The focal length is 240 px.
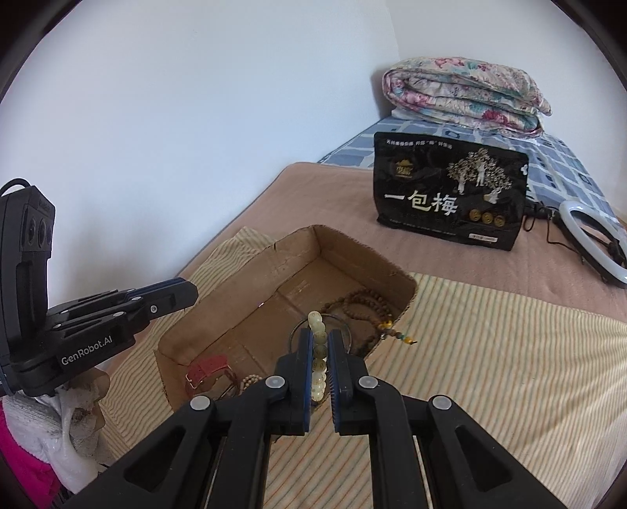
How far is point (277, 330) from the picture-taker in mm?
284

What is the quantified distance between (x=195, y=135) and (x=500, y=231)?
54.3cm

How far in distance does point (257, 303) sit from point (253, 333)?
43mm

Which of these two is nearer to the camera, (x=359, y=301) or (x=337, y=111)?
(x=359, y=301)

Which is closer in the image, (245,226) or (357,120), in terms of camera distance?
(245,226)

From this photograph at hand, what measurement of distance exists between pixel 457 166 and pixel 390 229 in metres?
0.149

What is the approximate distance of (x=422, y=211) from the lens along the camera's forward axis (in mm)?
328

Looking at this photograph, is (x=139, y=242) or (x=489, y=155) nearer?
(x=489, y=155)

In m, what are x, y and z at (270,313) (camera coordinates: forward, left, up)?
(0.303, 0.057, -0.053)

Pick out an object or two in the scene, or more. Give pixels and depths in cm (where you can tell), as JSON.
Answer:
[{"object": "open cardboard box", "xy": [353, 251], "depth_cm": 28.1}, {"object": "black snack bag", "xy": [449, 194], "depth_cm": 29.6}, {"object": "brown bead necklace", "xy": [365, 302]}, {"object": "red strap", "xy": [206, 366], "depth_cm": 20.7}, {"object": "ring light", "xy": [596, 239]}, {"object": "pale green bead bracelet", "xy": [318, 352]}]

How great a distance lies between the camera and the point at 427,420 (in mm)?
62

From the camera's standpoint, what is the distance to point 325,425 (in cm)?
20.3

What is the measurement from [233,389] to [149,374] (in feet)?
0.549

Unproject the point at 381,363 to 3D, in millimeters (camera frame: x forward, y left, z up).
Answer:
(234, -70, -95)

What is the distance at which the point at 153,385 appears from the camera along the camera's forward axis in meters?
0.265

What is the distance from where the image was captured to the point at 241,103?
41.0 centimetres

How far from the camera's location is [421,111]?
779 mm

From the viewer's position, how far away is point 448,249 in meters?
0.318
